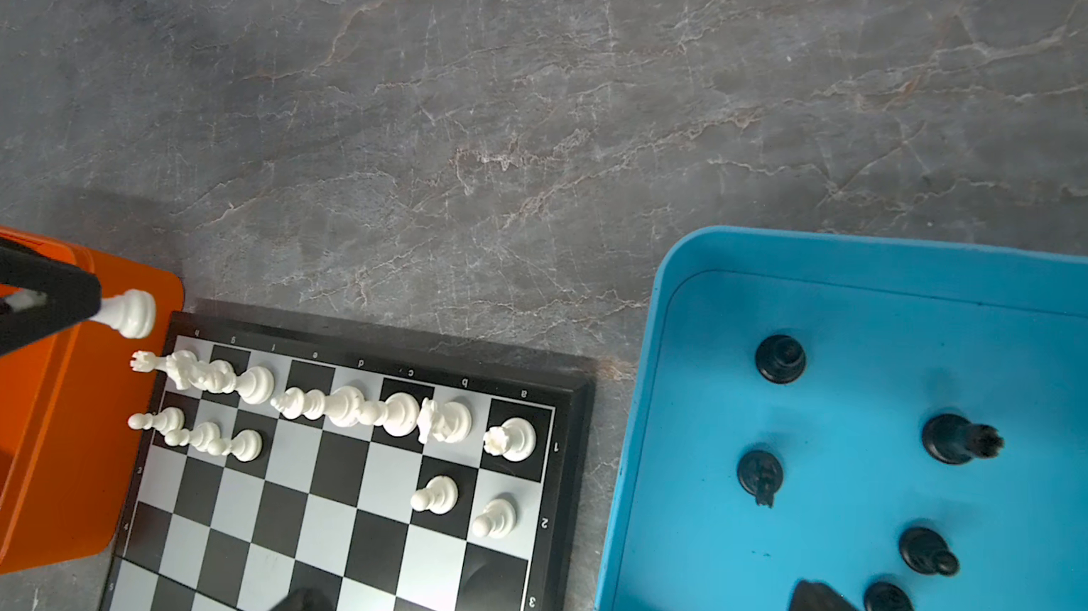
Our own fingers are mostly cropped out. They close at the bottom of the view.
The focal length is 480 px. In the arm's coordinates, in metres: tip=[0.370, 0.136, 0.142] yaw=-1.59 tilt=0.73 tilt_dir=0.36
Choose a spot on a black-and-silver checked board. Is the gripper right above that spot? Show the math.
Black-and-silver checked board: at (235, 532)
Spot straight below the gripper: (624, 534)
Error right in the picture ≈ -0.221 m
Error up in the picture ≈ -0.014 m
Picture right, in the arm's axes = (cos(yaw), sin(yaw)) = (cos(-1.59), sin(-1.59)) = (-0.019, -1.000)
Picture up, in the arm's axes = (-sin(yaw), cos(yaw)) = (1.000, -0.019)
Move = error right * picture right + error up * picture up = -0.221 * (-0.019, -1.000) + (-0.014) * (1.000, -0.019) = (-0.010, 0.221) m
Goal = tip + move = (0.370, 0.136) + (-0.010, 0.221) = (0.360, 0.357) m
Length of the move = sqrt((-0.010)^2 + 0.221^2) = 0.221 m
Lined up (within 0.02 m)? 0.221 >= 0.02, so no
